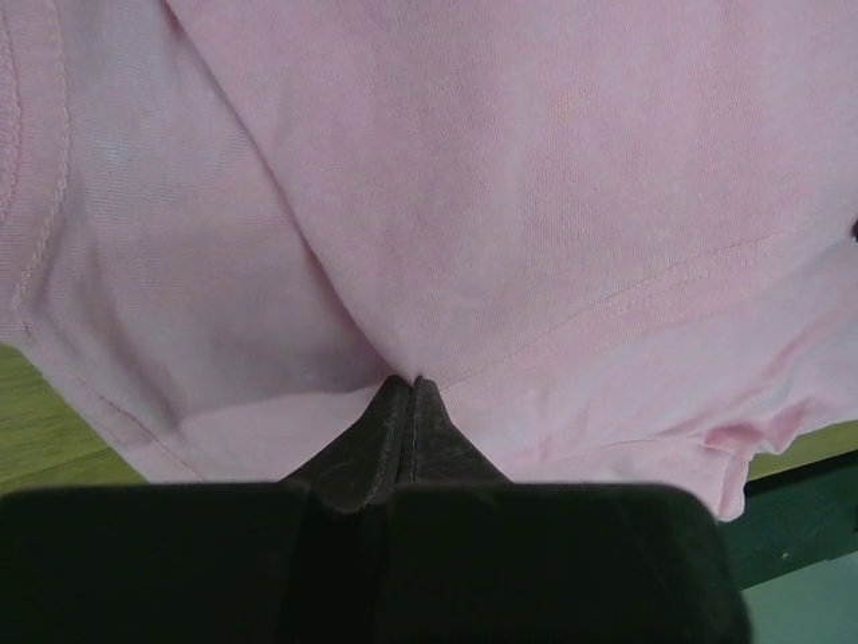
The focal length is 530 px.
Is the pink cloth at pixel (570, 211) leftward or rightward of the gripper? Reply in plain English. The pink cloth is positioned to the gripper's right.
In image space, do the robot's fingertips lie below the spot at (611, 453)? No.
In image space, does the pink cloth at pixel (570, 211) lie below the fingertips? No.
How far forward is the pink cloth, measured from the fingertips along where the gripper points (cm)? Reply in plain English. The along-axis distance from the fingertips to the pink cloth works out to 3.1cm.
